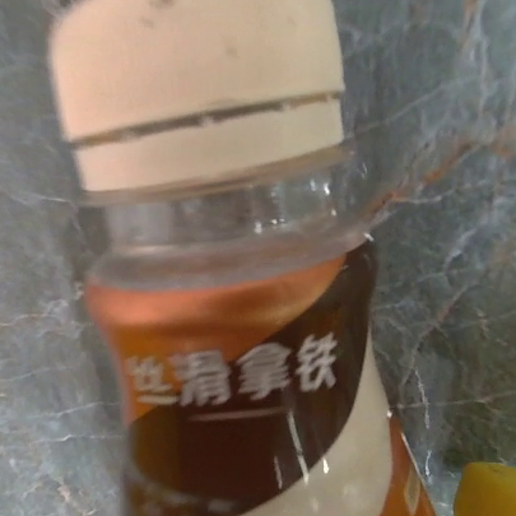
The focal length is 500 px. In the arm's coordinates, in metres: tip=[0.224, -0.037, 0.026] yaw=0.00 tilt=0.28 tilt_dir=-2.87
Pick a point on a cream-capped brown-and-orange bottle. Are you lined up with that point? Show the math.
Cream-capped brown-and-orange bottle: at (240, 415)
Going straight down, the gripper lands at: (226, 429)
Gap right in the picture ≈ 0.008 m
Gap up in the picture ≈ 0.033 m
Picture right, in the arm's axes = (cos(yaw), sin(yaw)) = (cos(0.00), sin(0.00)) = (1.000, 0.000)
Picture up, in the arm's axes = (-sin(yaw), cos(yaw)) = (0.000, 1.000)
Move = gap right × picture right + gap up × picture up = 0.008 × (1.000, 0.000) + 0.033 × (0.000, 1.000) = (0.008, 0.033) m
Target = tip + move = (0.224, -0.037) + (0.008, 0.033) = (0.232, -0.004) m
Length of the move = √(0.008² + 0.033²) = 0.034 m
Lined up (within 0.02 m)? 0.034 ≥ 0.02, so no
